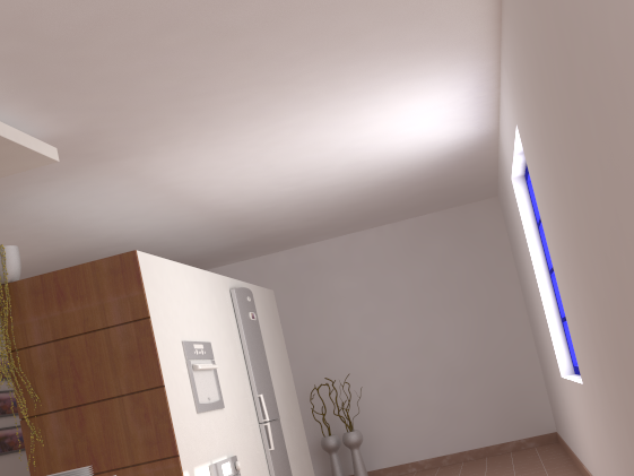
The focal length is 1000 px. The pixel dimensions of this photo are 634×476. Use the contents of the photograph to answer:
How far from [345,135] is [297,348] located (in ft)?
14.4

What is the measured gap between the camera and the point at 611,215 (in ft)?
9.30

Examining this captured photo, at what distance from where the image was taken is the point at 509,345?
9.94 meters

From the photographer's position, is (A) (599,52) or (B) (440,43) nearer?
(A) (599,52)

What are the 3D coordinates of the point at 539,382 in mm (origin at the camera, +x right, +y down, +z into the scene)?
(2191, 1426, 9847)

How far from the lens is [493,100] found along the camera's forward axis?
248 inches

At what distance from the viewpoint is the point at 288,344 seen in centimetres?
1033

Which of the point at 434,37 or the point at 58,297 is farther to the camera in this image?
the point at 58,297

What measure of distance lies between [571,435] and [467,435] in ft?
8.29

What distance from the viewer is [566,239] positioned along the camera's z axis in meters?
4.26

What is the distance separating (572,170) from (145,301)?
296 centimetres

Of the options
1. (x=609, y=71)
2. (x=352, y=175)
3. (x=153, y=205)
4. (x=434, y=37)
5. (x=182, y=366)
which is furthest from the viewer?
(x=352, y=175)

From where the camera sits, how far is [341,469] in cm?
980

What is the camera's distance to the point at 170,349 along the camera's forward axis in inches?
233

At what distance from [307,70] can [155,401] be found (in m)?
2.07

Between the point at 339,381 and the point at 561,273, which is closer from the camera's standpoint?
the point at 561,273

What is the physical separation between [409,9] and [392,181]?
3746mm

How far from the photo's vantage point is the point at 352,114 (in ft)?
19.3

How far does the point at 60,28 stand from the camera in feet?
12.4

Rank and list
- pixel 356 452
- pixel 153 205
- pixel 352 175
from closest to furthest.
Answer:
pixel 153 205 < pixel 352 175 < pixel 356 452

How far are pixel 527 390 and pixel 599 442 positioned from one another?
190 inches

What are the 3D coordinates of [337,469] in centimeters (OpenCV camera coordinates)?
(20, 228, 978)

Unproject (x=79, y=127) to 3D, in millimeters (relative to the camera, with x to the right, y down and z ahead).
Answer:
(-1172, -545, 4959)
